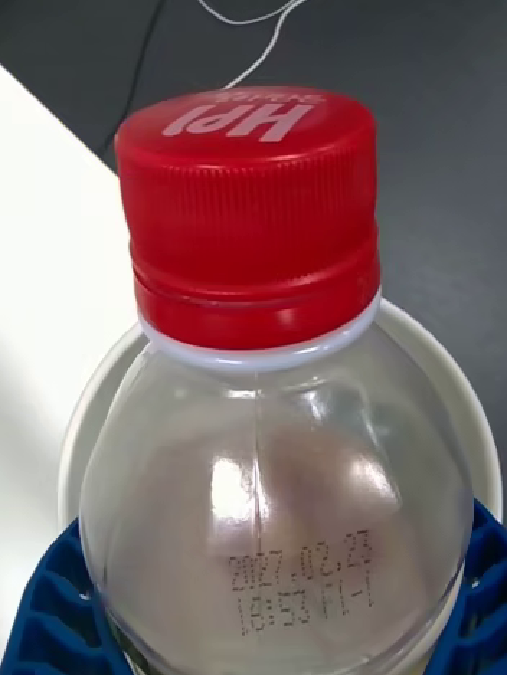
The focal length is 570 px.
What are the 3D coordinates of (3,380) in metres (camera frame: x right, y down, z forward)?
(-0.233, 0.040, 0.542)

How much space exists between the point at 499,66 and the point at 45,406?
136.6 centimetres

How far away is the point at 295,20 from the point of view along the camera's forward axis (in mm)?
1455

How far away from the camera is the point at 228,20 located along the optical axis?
1482mm

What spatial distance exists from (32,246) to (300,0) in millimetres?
1265

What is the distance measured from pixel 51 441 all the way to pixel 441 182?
1.091 metres

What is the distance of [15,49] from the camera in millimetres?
1544

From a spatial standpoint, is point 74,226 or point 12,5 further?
point 12,5

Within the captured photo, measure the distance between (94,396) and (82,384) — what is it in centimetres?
26.0

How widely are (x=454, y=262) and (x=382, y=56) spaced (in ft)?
1.916

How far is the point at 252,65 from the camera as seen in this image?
1434 millimetres

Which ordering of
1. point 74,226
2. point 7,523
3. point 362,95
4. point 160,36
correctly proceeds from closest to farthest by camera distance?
point 7,523 < point 74,226 < point 362,95 < point 160,36

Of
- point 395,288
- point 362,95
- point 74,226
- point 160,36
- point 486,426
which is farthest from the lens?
point 160,36

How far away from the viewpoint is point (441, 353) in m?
0.276

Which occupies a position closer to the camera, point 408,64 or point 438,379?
point 438,379

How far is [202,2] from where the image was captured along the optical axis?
59.41 inches

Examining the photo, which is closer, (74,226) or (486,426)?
(486,426)

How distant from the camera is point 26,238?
56.9 cm

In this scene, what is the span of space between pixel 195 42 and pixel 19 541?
136.8cm

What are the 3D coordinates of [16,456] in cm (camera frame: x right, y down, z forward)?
(-21.3, 10.8, 52.5)

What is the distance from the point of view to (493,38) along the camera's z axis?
1.371 metres

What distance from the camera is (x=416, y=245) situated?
1.264 meters

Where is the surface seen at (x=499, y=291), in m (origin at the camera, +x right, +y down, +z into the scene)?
(0.540, -0.102, 1.215)
